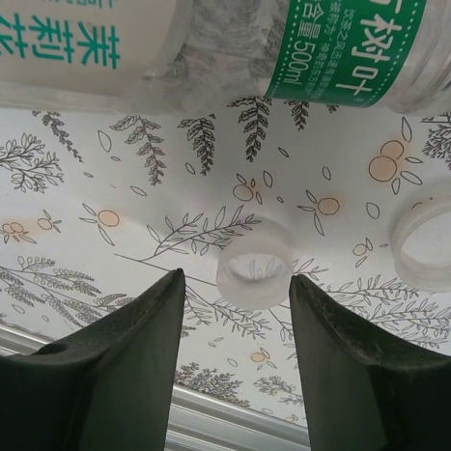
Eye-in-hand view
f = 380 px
Find the pale bottle in the camera frame (x right, y down, z forward) and report its coordinates in millimeters. Answer: -28, -31, 64
